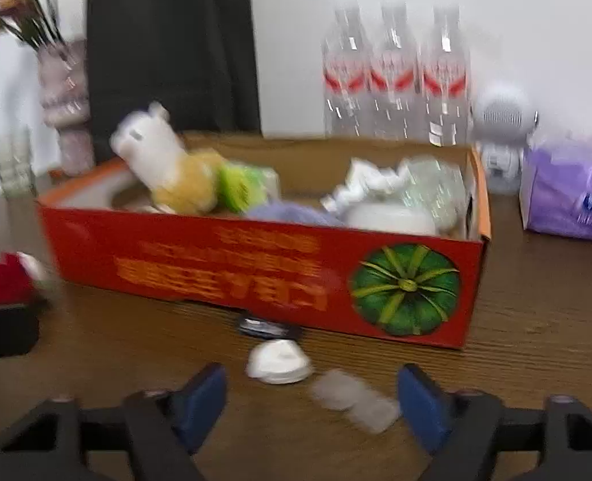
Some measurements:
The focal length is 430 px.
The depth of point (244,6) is 53.0 cm.
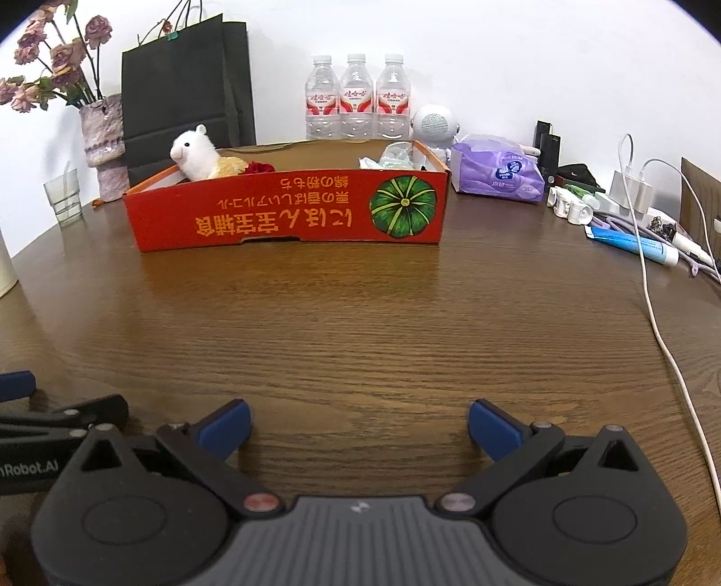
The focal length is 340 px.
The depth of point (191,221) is 28.1 cm.
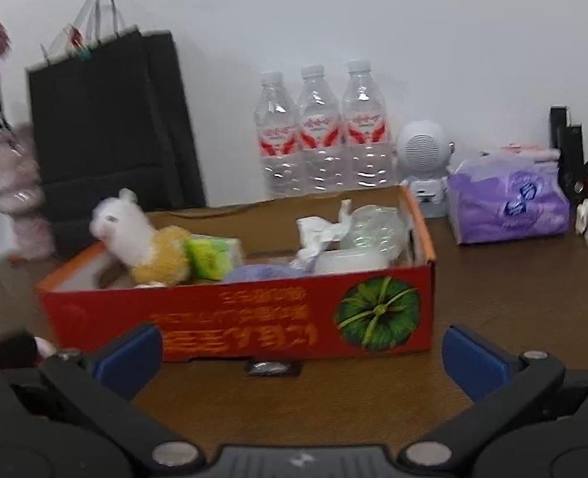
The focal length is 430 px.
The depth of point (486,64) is 54.8 cm.
